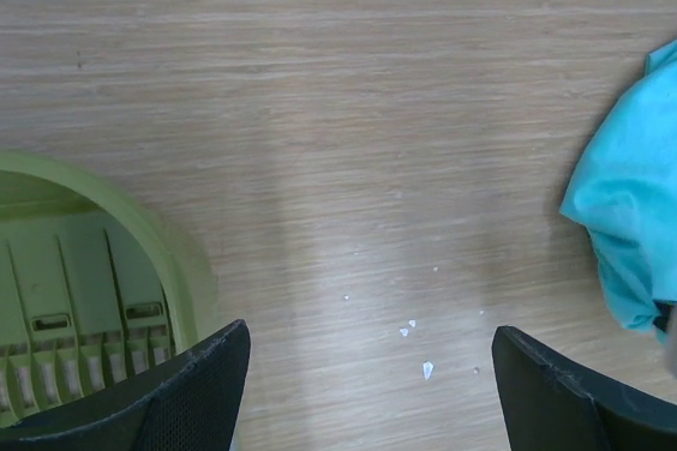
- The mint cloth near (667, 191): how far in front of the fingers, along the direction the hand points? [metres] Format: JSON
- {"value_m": 0.250}
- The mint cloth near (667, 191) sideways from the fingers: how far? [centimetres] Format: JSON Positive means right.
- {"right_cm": 26.6}
